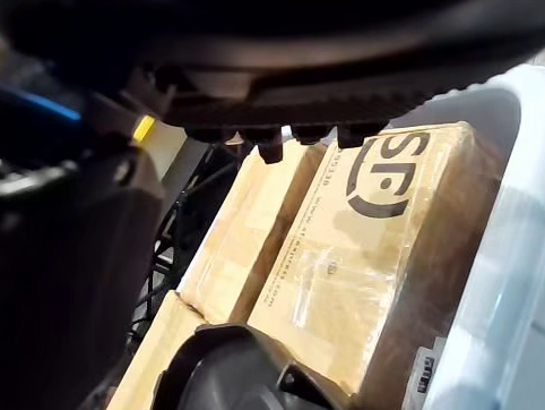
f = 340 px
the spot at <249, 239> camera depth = 34.7 centimeters
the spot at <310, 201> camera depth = 29.4 centimeters
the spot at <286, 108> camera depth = 7.1 centimeters
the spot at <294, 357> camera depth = 21.6 centimeters
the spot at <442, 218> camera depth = 20.2 centimeters
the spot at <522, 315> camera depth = 16.0 centimeters
